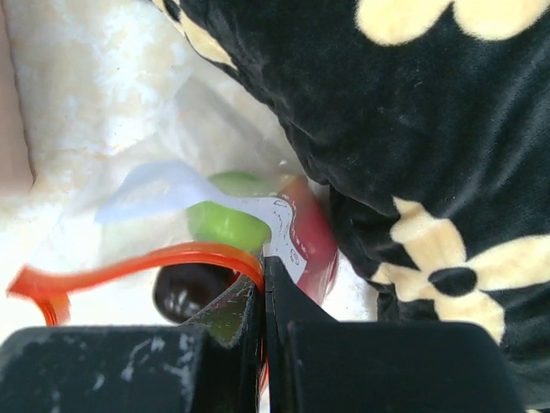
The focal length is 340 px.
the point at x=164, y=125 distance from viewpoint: 0.39 m
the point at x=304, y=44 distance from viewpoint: 0.22 m
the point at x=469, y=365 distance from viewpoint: 0.03 m
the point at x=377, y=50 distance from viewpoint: 0.20 m
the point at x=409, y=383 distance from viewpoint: 0.03 m
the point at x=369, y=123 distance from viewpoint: 0.22 m
